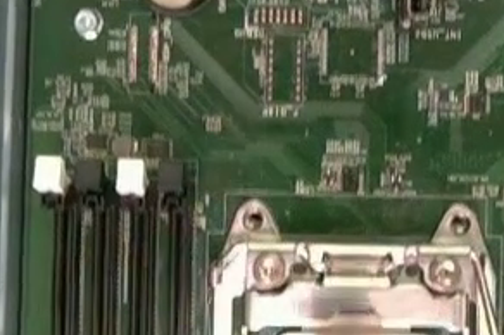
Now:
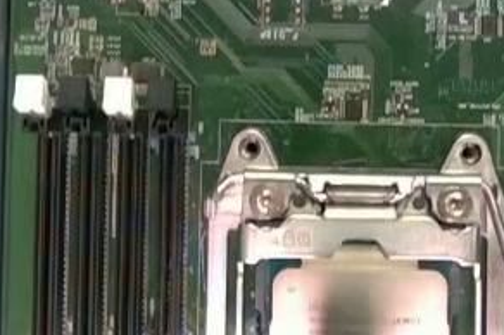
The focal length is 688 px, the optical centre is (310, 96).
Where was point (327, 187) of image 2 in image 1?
[325, 257]
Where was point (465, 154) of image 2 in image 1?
[454, 224]
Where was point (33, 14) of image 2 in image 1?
[50, 92]
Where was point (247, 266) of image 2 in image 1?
[251, 333]
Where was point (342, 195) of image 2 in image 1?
[339, 265]
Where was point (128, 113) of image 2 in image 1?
[140, 192]
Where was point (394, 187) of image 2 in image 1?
[388, 257]
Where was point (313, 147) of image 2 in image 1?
[312, 218]
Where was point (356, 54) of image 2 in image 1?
[353, 130]
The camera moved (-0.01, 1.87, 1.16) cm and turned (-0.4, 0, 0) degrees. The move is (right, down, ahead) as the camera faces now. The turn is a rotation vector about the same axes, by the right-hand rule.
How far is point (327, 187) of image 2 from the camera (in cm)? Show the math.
In image 1: (325, 257)
Lens distortion: small
With the camera's turn undone = (325, 257) rotated by (0.4, 0, 0) degrees = (325, 252)
Disparity in y = 252 - 187 = 65 px
Pixels from centre = 252 - 96 = 156 px
Depth = (focal length * move down - pixels from centre * move ahead) / disparity = (688 * 1.87 - 156 * 1.16) / 65 = (1286.56 - 180.96) / 65 = 1105.6 / 65 = 17.0 cm
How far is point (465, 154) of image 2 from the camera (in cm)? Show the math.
In image 1: (454, 224)
Lens distortion: small
With the camera's turn undone = (454, 224) rotated by (0.4, 0, 0) degrees = (454, 219)
Disparity in y = 219 - 154 = 65 px
Pixels from centre = 219 - 96 = 123 px
Depth = (focal length * move down - pixels from centre * move ahead) / disparity = (688 * 1.87 - 123 * 1.16) / 65 = (1286.56 - 142.68) / 65 = 1143.88 / 65 = 17.6 cm
